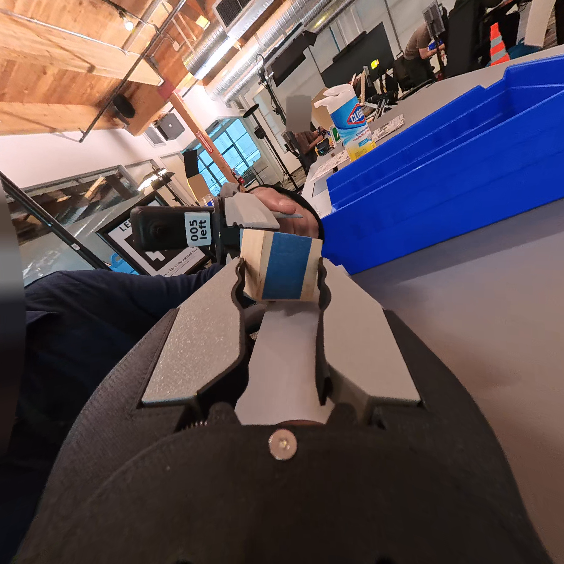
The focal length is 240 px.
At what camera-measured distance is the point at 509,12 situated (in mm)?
2895

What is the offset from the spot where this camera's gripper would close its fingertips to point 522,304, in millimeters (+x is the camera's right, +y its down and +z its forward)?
(187, 32, 31)

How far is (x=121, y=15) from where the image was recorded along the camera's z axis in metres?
3.004

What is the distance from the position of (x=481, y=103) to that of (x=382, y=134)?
29.23 inches

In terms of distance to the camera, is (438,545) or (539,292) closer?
(438,545)

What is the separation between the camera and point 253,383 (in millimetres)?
293

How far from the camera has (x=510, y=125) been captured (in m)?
0.205

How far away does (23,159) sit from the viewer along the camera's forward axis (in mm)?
3099

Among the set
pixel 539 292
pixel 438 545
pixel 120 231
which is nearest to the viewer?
pixel 438 545

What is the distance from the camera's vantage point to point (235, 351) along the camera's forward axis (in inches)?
2.94

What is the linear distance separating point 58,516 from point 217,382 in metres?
0.035

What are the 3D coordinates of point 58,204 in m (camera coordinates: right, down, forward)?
(-3.391, -1.181, 3.582)

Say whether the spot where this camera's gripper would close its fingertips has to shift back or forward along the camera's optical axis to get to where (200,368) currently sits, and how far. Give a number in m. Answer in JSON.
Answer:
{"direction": "back", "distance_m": 0.083}

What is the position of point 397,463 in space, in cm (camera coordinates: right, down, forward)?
(2.3, 3.6, 4.7)

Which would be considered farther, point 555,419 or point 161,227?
point 161,227

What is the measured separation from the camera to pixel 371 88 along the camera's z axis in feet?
13.016

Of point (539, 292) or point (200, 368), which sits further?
point (539, 292)

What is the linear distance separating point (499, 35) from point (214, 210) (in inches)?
144.25

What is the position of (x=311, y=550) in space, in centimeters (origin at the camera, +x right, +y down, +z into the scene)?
(0.5, 4.2, 3.7)

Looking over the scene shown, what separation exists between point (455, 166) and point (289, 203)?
178 millimetres

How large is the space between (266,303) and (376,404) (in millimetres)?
374

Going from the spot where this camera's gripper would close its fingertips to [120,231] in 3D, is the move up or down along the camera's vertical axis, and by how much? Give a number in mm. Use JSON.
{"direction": "up", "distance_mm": 160}

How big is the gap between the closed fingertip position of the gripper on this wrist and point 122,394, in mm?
109

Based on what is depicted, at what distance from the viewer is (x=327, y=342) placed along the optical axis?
0.079 m

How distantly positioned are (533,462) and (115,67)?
16.829 feet

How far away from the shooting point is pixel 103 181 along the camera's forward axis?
13.493 feet

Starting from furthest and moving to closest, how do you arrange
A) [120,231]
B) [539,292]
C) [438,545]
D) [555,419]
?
[120,231]
[539,292]
[555,419]
[438,545]
